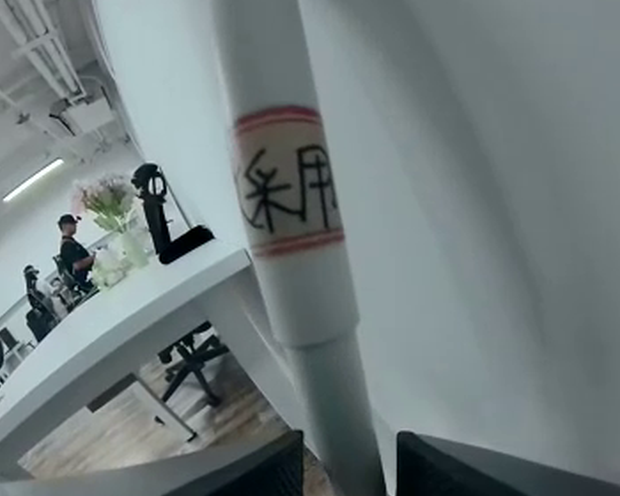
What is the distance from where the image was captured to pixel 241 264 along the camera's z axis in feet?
1.025

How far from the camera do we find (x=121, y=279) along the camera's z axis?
2.712 ft

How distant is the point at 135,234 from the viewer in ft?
2.690

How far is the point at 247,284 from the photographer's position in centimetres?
34.9

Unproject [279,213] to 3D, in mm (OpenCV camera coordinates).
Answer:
(-7, -8, 61)

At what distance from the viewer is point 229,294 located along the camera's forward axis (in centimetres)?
36.3

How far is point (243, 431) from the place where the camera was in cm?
94.7

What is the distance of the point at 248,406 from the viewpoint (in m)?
1.056

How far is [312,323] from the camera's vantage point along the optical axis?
0.204 feet

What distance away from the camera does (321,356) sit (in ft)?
0.205

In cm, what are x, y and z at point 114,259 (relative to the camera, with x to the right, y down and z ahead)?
(-66.3, 1.3, 82.6)
